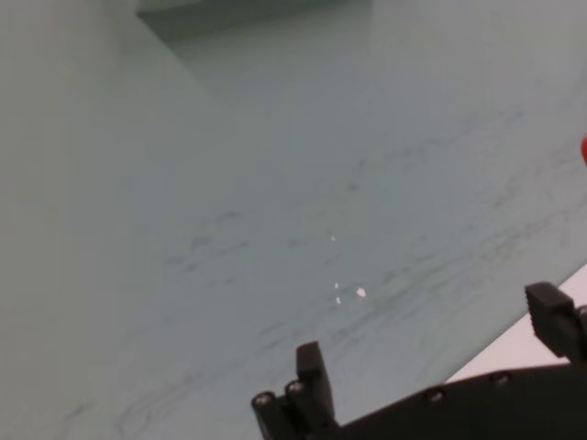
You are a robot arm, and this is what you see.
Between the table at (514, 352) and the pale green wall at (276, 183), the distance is 0.310 meters.
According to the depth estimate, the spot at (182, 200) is 0.433 meters from the camera.
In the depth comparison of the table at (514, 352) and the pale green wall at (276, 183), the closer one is the pale green wall.
